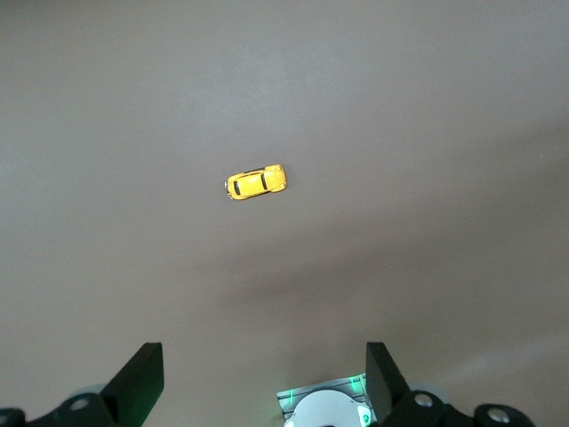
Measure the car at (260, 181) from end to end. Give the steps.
Actual span ≈ 10.9 cm
Endpoints: (227, 190), (285, 175)
Span in pixels = √((285 − 227)² + (190 − 175)²) = 60 px
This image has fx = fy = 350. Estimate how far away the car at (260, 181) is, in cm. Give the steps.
Depth = focal length × actual span / span in pixels = 350 × 10.9 / 60 = 63.6 cm
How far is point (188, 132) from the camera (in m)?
0.619
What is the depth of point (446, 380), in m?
0.722
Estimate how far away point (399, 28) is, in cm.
58.2
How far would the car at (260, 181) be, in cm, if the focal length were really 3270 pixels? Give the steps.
Depth = focal length × actual span / span in pixels = 3270 × 10.9 / 60 = 594.0 cm
